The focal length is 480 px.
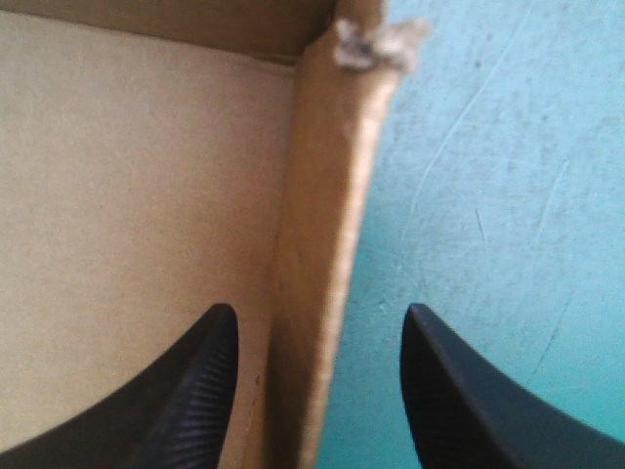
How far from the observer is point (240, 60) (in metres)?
0.165

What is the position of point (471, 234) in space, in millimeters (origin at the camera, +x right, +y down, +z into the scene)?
(59, 9, 180)

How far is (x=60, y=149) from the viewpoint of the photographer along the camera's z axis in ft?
0.549

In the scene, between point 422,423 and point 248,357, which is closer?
point 422,423

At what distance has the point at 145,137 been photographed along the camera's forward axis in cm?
16.8

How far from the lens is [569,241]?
0.182 meters

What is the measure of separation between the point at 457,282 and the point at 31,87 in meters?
0.165

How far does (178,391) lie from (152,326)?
0.107 m

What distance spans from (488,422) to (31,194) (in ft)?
0.531

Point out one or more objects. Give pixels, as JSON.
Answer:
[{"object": "frayed white scrap", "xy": [376, 44]}]

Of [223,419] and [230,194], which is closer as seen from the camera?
[223,419]

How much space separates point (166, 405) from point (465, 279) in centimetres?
13.5

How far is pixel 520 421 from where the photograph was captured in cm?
7.1

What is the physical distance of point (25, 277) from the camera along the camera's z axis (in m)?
0.174

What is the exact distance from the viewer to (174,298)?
178mm

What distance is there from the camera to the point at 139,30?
0.159 m

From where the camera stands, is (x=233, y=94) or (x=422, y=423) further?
(x=233, y=94)

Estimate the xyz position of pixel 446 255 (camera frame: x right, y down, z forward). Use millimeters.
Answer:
(51, 16, 181)
